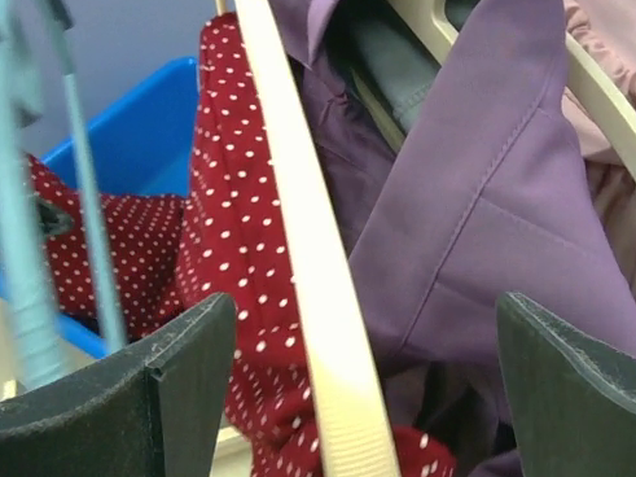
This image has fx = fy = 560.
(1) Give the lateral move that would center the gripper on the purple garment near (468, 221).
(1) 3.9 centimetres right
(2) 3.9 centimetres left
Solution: (1) 3.9 centimetres right
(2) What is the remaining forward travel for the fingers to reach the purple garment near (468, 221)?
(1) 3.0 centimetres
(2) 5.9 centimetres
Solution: (2) 5.9 centimetres
